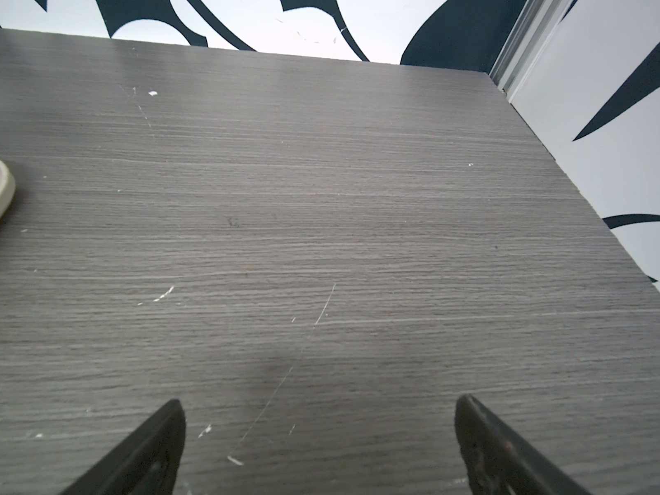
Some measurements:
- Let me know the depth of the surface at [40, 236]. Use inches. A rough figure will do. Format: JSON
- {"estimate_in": 7}
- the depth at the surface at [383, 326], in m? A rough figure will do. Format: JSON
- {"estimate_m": 0.16}
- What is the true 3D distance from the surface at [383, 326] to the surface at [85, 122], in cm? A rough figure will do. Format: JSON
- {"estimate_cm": 29}
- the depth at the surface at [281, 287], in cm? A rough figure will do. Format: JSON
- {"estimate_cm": 17}
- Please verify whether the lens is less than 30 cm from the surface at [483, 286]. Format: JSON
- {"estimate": true}
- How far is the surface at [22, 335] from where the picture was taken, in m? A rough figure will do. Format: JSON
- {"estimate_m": 0.14}
